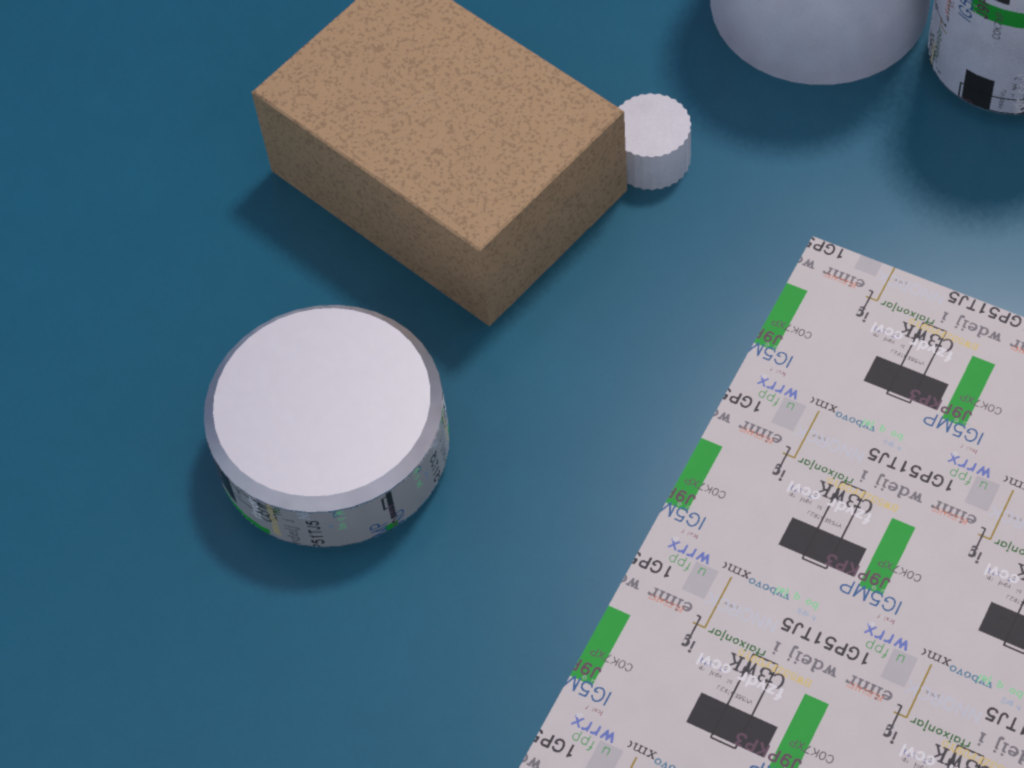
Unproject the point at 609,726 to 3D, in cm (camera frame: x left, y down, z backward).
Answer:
(-3.3, 11.6, -76.4)

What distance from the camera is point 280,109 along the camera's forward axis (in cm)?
84.5

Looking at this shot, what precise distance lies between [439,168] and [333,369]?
0.085 m

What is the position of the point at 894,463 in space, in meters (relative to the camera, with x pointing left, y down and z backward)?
(-0.137, 0.028, -0.809)

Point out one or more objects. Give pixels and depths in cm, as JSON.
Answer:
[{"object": "can", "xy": [327, 425], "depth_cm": 79.2}, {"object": "cap", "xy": [656, 141], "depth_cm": 86.4}]

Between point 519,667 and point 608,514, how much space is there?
6.6cm

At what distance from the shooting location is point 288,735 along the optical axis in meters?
0.770

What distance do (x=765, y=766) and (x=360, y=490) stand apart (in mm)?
166

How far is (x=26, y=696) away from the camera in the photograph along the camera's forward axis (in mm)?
784

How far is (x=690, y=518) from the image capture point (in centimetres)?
80.3

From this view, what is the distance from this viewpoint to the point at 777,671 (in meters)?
0.771

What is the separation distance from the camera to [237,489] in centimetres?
78.9

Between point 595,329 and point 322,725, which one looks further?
point 595,329

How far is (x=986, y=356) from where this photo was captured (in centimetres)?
83.0

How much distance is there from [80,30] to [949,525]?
16.21 inches

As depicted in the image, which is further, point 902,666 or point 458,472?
point 458,472

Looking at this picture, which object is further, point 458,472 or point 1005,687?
point 458,472

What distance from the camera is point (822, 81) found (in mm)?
898
